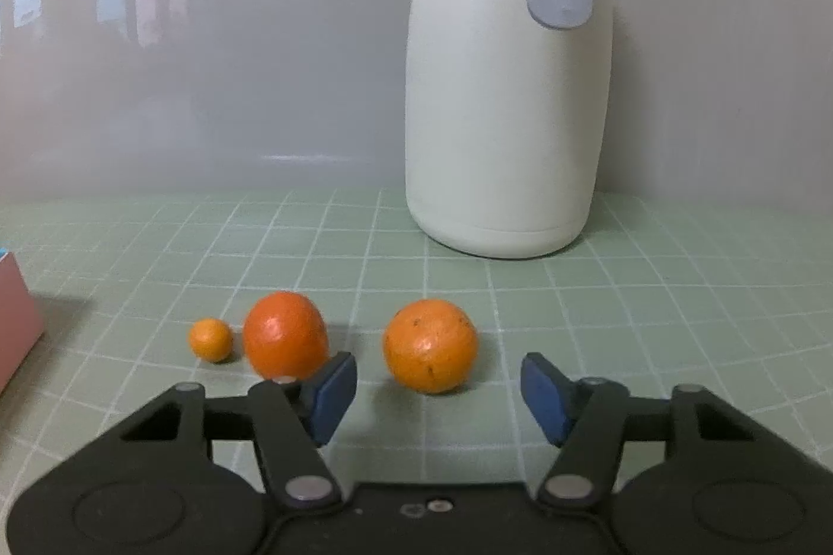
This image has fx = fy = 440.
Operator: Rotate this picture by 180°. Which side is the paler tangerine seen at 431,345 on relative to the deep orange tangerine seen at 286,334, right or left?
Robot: left
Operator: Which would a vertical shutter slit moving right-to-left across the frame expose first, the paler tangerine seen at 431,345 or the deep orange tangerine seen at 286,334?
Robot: the paler tangerine
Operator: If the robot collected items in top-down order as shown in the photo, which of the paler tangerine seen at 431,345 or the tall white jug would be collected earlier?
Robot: the tall white jug
